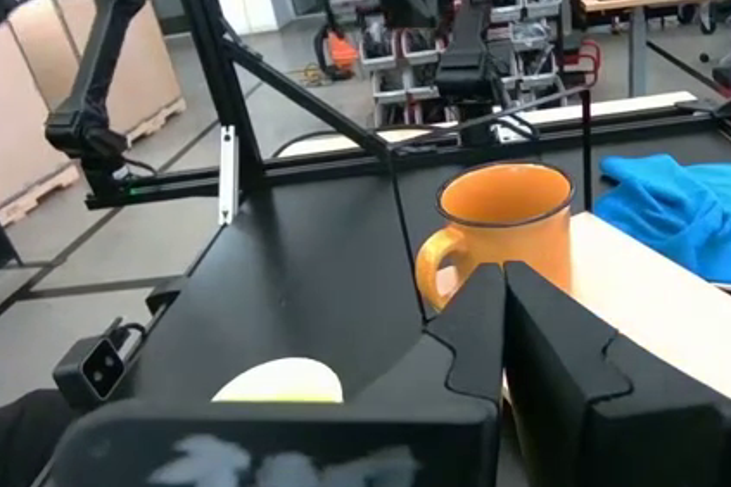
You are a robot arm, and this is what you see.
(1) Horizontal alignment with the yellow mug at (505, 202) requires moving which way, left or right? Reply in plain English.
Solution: The yellow mug at (505, 202) lies to the gripper's right.
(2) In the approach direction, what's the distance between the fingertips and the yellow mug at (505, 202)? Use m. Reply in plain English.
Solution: Along where the gripper points, the separation between its tips and the yellow mug at (505, 202) is 0.342 m.
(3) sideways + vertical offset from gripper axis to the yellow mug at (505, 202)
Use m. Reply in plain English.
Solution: To center the yellow mug at (505, 202) on the tool axis, the gripper moves 0.036 m right and 0.122 m down.
